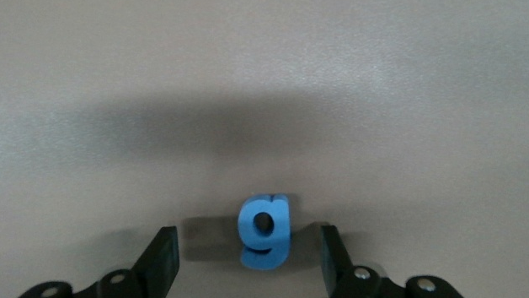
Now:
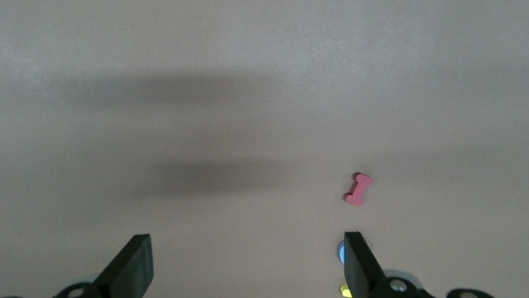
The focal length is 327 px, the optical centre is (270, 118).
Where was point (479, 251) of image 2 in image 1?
out of view
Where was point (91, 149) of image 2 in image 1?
out of view
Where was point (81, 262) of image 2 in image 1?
out of view
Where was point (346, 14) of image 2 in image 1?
[194, 49]
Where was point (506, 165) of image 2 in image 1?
out of view
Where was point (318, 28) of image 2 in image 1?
[144, 84]
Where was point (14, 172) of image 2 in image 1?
out of view
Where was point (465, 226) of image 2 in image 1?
out of view
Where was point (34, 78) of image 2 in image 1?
out of view
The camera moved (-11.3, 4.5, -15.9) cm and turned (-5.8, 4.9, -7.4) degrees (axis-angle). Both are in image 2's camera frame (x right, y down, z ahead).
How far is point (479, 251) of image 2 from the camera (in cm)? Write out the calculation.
Match in image 1: out of view, so can't triangulate
Estimated depth ≈ 34.4 cm
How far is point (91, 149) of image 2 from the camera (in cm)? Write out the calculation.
Match in image 1: out of view, so can't triangulate
Estimated depth ≈ 31.2 cm
